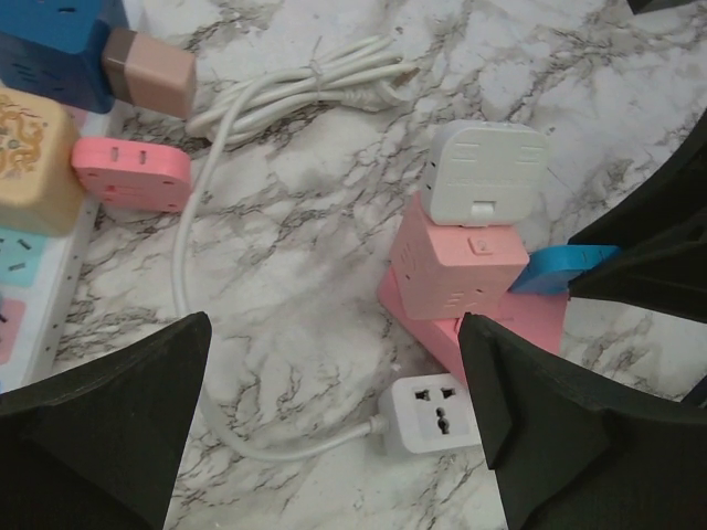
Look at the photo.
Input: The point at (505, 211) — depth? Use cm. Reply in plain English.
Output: From the lens, the point at (505, 211) is about 24.4 cm away.
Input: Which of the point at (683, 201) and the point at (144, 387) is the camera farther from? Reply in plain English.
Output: Of the pair the point at (683, 201) and the point at (144, 387), the one farther out is the point at (683, 201).
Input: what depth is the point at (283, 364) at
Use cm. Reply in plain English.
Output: In this image, the depth of the point at (283, 364) is roughly 29.7 cm.
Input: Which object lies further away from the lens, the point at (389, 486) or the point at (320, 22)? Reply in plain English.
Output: Comparing the point at (320, 22) and the point at (389, 486), the more distant object is the point at (320, 22).
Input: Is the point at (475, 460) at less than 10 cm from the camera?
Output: no
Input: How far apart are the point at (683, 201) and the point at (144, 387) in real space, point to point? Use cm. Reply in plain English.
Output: The distance from the point at (683, 201) to the point at (144, 387) is 29.2 cm.
